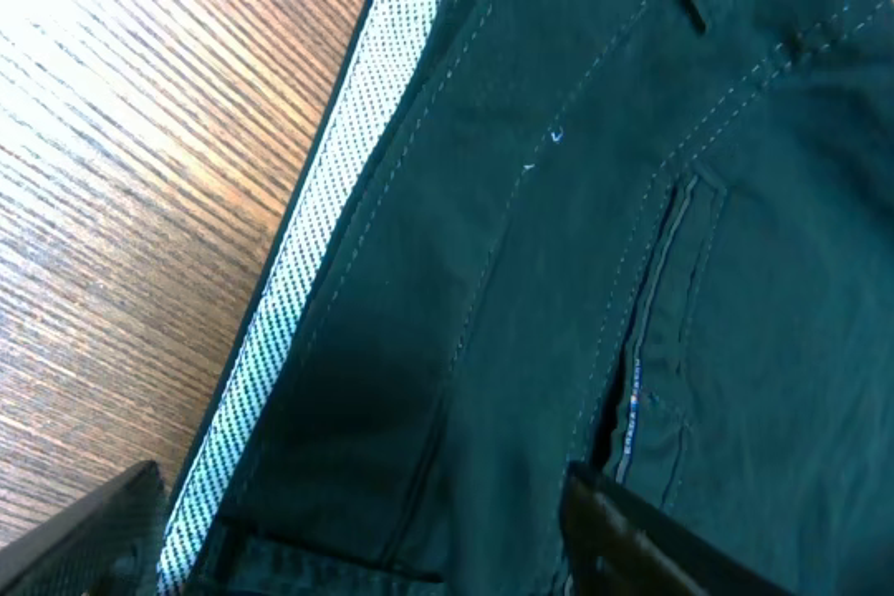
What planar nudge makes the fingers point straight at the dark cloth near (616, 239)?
81 mm to the right; 13 mm up
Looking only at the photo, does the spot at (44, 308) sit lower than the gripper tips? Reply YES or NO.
NO
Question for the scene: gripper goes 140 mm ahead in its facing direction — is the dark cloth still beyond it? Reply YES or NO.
NO
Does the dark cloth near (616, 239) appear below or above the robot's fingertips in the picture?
above
